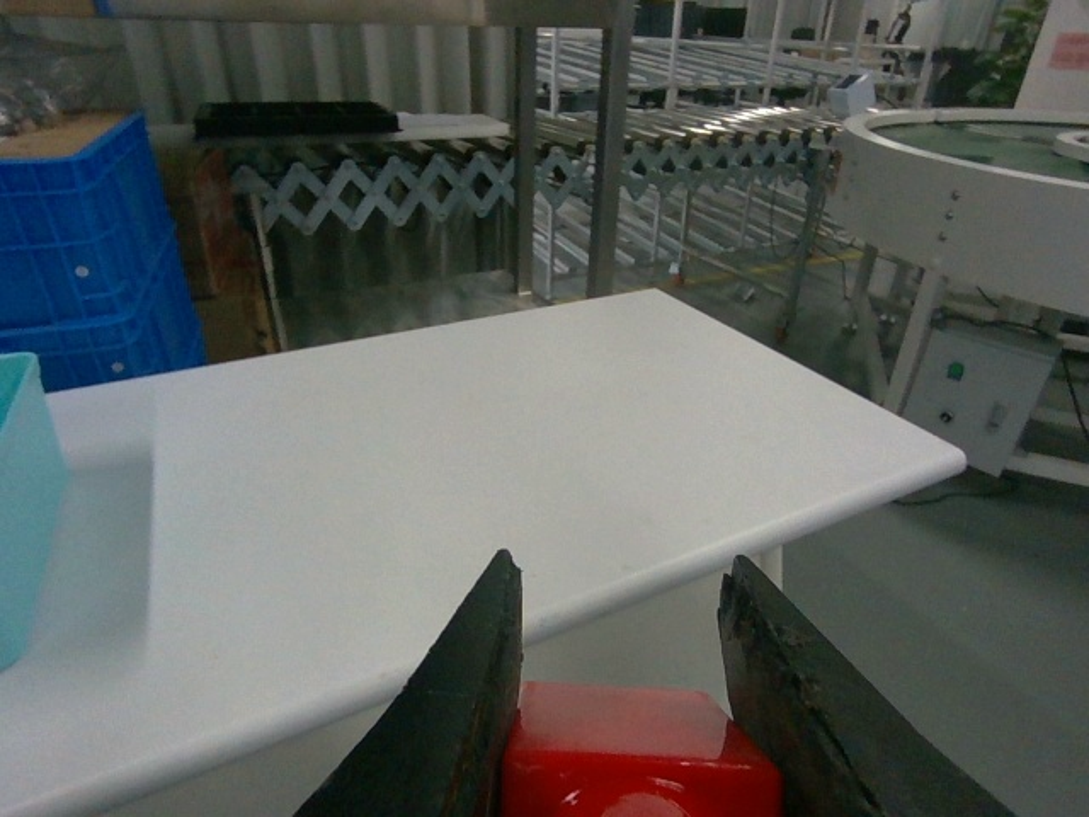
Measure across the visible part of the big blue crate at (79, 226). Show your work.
Actual size ≈ 15.6 cm
Edges: (69, 155), (92, 316)
Size in the image = √((92 − 69)² + (316 − 155)²) = 163 px
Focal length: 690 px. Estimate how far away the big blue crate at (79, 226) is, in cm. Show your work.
Distance from the camera = focal length × actual size ÷ size in the image = 690 × 15.6 ÷ 163 = 66.0 cm
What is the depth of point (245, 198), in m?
1.532
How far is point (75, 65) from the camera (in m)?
0.890
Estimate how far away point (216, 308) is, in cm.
115.3
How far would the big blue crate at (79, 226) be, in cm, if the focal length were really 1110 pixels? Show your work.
Distance from the camera = focal length × actual size ÷ size in the image = 1110 × 15.6 ÷ 163 = 106.2 cm
